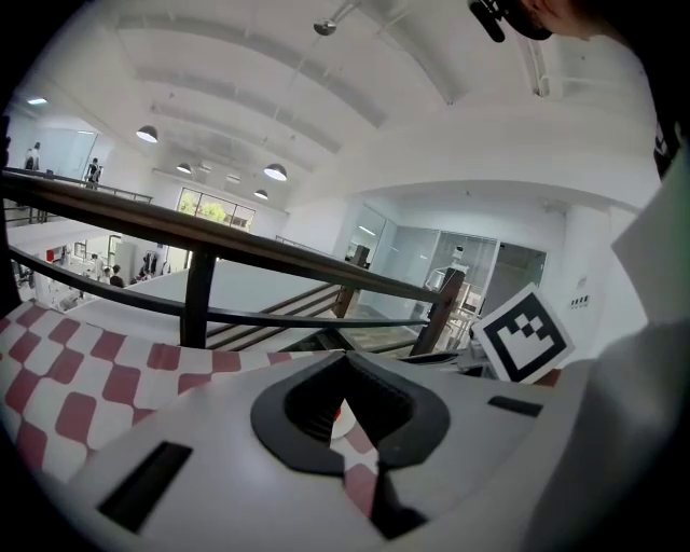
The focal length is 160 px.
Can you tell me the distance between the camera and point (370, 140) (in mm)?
2661

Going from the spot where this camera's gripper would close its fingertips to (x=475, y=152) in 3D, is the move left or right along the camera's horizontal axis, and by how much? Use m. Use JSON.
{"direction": "right", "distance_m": 1.327}

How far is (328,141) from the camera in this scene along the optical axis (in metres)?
3.398

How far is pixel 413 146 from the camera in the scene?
1808 mm

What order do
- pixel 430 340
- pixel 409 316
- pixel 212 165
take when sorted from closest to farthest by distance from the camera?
pixel 430 340 → pixel 409 316 → pixel 212 165

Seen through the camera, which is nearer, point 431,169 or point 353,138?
point 431,169

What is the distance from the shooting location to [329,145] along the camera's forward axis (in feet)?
11.305

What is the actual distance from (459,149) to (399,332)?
10.490 feet

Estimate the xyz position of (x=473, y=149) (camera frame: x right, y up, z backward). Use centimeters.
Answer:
(133.5, 130.2, -116.4)

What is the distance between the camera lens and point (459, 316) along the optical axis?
2.690 metres

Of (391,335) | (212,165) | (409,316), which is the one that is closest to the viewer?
(391,335)

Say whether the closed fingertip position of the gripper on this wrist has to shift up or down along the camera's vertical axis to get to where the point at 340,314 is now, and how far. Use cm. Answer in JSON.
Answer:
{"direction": "down", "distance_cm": 55.2}

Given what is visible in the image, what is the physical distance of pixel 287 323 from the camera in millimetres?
494

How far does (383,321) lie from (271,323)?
0.562m

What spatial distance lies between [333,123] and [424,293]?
3.941m

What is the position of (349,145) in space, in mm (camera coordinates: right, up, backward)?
(125, 3108, -3284)

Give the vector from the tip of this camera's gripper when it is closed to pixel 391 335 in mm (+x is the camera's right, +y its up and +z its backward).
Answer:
(884, -1099, -2795)

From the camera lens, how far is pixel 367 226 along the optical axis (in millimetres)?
3857

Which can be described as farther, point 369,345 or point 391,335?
point 391,335

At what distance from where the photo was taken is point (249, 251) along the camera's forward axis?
0.358 m

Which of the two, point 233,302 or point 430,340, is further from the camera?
point 233,302

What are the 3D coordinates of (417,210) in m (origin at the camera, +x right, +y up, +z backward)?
(1.768, 1.555, -3.599)

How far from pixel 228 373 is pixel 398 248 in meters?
4.210

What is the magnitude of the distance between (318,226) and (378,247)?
161.9 cm

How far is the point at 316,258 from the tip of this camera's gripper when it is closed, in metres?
0.379

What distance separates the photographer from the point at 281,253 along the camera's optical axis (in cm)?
40.4

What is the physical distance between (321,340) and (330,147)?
14.241ft
